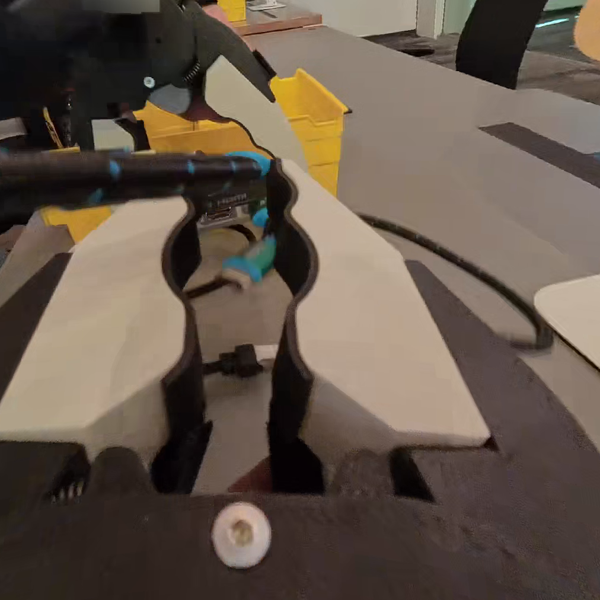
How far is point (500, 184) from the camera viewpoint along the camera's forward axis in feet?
1.67

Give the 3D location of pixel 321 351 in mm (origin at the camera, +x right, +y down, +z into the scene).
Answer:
(3, 6, 78)

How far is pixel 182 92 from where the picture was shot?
273mm

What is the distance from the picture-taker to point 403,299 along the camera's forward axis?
0.291 ft

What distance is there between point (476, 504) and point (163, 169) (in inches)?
3.13

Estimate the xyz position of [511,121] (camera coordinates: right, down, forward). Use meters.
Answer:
(0.288, -0.258, 0.666)

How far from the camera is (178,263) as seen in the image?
0.10 meters

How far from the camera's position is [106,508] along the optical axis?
0.179 ft

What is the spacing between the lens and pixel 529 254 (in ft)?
1.33

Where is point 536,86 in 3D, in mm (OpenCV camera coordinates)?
(1541, -1457, 3154)

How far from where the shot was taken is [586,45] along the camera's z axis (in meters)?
0.29

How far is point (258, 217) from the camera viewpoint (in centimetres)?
36.9

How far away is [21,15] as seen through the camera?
0.16 metres
